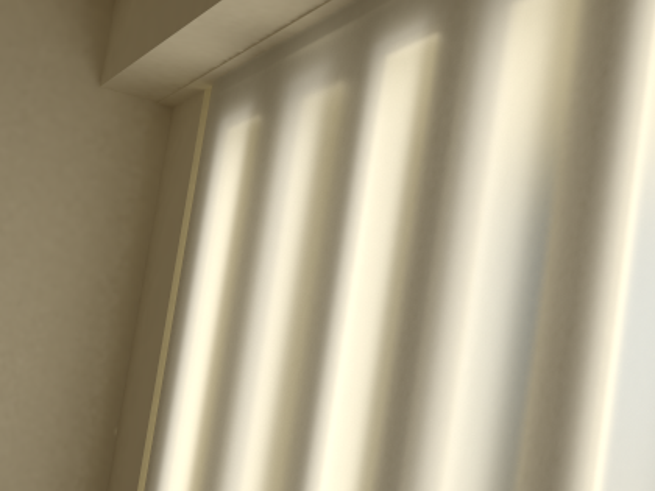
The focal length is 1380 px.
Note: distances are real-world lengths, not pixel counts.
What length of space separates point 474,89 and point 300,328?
91 cm

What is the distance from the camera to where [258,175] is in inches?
170

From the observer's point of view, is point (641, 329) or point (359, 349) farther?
point (359, 349)

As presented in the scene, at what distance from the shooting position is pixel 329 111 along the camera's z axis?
393 centimetres

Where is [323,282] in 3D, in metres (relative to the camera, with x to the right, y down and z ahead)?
(-0.01, 0.10, 3.72)

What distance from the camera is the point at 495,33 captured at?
10.5ft

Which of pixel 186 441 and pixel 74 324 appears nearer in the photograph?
pixel 186 441

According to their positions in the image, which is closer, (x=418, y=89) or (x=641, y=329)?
(x=641, y=329)

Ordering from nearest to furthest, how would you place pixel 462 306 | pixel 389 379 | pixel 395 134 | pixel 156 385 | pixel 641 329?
pixel 641 329 < pixel 462 306 < pixel 389 379 < pixel 395 134 < pixel 156 385

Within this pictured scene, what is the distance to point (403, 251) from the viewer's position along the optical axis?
3.36 m

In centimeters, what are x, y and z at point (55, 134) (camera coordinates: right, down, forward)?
(-102, -42, 513)

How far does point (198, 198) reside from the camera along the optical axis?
4782 millimetres

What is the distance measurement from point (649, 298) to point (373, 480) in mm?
979

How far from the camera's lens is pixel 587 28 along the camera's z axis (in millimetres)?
2869

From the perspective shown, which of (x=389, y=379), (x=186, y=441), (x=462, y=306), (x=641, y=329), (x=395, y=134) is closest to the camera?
(x=641, y=329)

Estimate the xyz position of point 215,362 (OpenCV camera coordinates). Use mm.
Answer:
(-349, 366, 4302)

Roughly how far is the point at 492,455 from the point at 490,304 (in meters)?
0.33

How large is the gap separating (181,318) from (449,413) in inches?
72.4

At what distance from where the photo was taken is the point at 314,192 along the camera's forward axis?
12.8 ft

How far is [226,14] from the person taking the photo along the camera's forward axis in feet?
13.9

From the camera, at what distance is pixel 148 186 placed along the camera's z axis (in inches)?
207

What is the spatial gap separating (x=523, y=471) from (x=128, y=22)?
284 centimetres

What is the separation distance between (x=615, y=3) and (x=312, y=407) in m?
1.35
